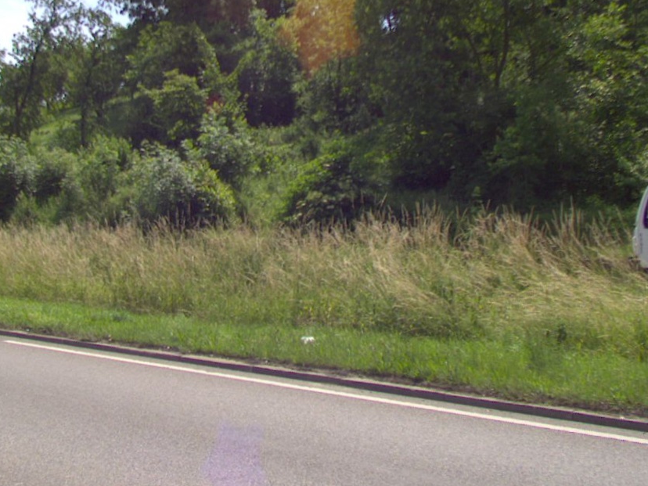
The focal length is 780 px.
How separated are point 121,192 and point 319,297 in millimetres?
18240

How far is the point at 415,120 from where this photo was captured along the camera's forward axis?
25695mm

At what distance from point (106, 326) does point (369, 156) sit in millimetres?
19135

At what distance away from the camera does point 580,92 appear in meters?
26.4

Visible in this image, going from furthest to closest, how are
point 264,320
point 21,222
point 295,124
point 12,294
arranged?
1. point 295,124
2. point 21,222
3. point 12,294
4. point 264,320

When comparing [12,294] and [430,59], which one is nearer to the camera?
[12,294]

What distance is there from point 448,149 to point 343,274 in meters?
15.6

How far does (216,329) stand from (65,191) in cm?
2166

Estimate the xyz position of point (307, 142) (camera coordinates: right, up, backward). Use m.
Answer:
(-0.73, 4.01, -32.22)

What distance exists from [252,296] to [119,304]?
2527mm

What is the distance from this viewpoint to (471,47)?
30.4m

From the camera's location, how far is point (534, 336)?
7501 mm

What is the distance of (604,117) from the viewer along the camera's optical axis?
2900 centimetres

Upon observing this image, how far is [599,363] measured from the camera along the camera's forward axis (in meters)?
7.92

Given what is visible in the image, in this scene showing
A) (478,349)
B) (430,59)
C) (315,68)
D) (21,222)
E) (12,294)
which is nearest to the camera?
(478,349)

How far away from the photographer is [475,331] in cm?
903

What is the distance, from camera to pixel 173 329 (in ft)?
31.5

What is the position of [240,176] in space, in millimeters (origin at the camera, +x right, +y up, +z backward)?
(-3095, 2388, -28658)

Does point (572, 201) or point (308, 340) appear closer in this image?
point (308, 340)

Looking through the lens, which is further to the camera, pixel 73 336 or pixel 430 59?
pixel 430 59

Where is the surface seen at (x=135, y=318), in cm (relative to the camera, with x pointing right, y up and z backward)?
(-248, -99, -1010)

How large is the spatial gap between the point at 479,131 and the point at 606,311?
66.3ft

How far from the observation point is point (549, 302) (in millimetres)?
8882
